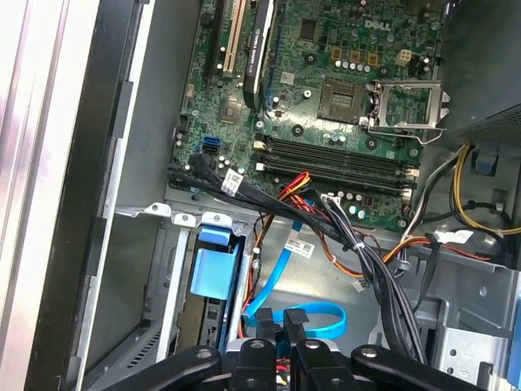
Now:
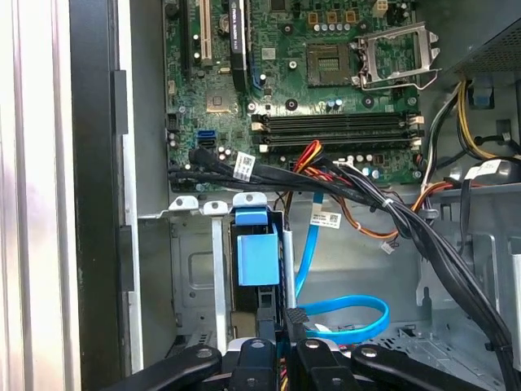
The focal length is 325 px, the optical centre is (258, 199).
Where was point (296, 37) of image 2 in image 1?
[317, 68]
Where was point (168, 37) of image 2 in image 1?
[198, 43]
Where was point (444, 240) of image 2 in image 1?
[401, 294]
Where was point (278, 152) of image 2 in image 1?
[274, 173]
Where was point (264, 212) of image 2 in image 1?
[228, 234]
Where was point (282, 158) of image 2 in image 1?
[276, 179]
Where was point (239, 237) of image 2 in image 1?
[200, 250]
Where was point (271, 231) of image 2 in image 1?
[231, 252]
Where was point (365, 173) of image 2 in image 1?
[351, 212]
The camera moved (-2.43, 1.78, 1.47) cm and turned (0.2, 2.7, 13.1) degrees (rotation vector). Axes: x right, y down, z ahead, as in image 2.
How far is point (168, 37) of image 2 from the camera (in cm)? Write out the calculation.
In image 1: (198, 43)
Lens distortion: small
Corrected for the turn = (198, 43) rotated by (-0.2, -2.7, -13.1) degrees = (148, 62)
Shift in y = 62 - 37 = 25 px
Pixels from centre = 62 - 199 = -137 px
Depth = (focal length * move down - pixels from centre * move ahead) / shift = (325 * 1.78 - (-137) * 1.47) / 25 = (578.5 - (-201.39)) / 25 = 779.89 / 25 = 31.2 cm
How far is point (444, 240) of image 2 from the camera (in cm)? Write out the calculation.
In image 1: (401, 294)
Lens distortion: small
Corrected for the turn = (401, 294) rotated by (-0.2, -2.7, -13.1) degrees = (401, 261)
Shift in x = 401 - 444 = -43 px
Pixels from centre = 401 - 258 = 143 px
Depth = (focal length * move right - pixels from centre * move ahead) / shift = (325 * (-2.43) - 143 * 1.47) / (-43) = (-789.75 - 210.21) / (-43) = -999.96 / (-43) = 23.3 cm
